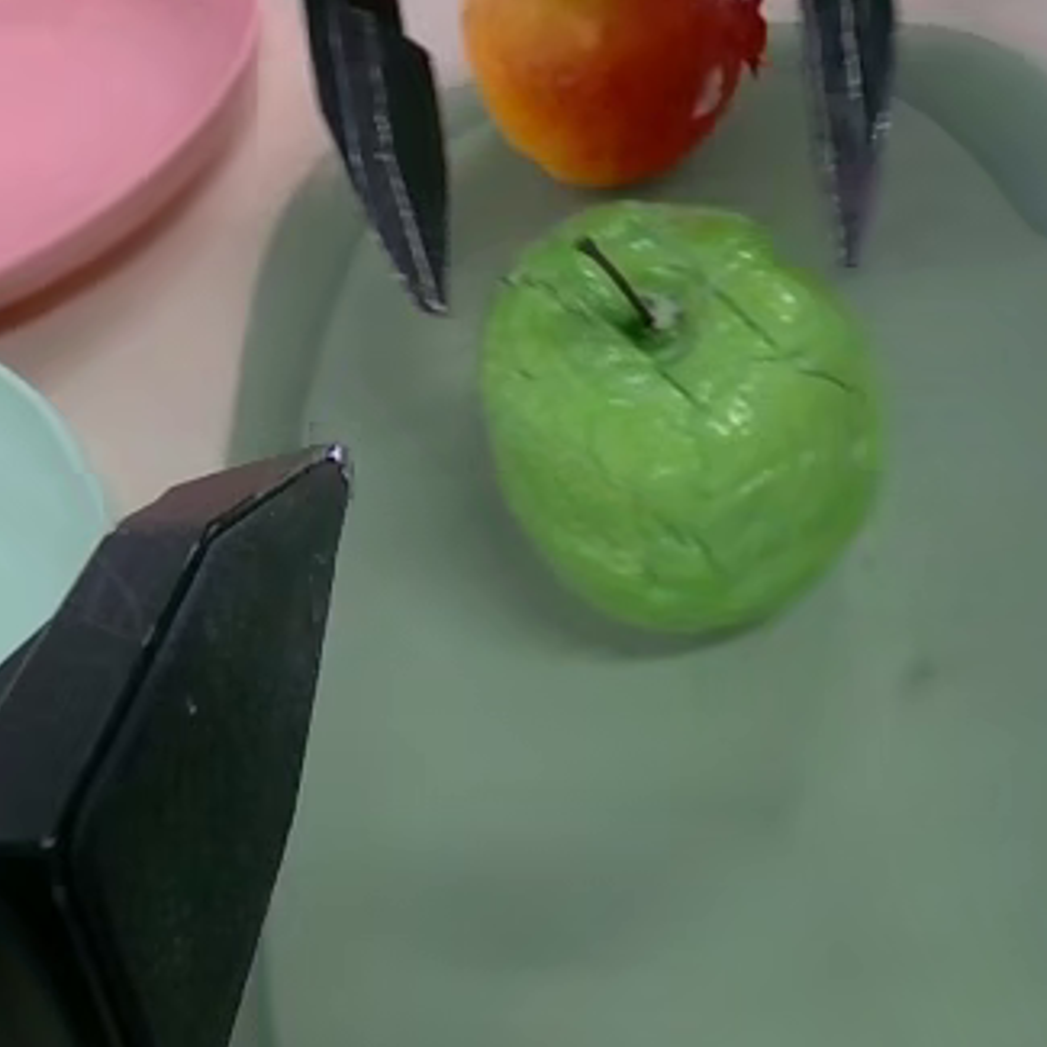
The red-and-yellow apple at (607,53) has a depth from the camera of 277 millimeters.
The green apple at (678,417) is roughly 73 millimeters across.
